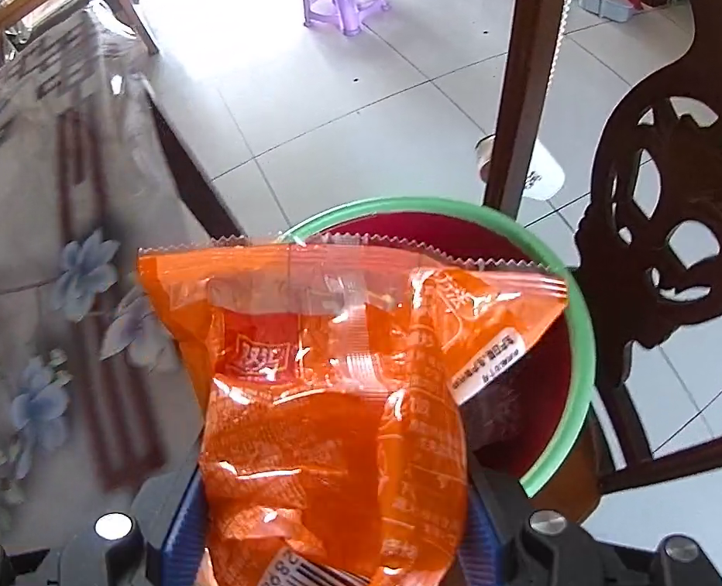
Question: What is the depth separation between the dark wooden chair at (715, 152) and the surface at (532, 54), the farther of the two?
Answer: Close to 10.8 cm.

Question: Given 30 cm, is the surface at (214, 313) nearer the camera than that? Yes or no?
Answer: Yes

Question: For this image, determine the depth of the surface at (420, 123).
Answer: Around 128.4 cm.

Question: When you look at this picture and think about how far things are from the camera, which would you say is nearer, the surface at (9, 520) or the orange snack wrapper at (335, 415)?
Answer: The orange snack wrapper at (335, 415), I think.

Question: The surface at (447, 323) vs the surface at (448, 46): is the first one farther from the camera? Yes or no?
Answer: No

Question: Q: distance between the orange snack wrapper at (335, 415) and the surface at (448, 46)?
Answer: It's about 162.5 cm.

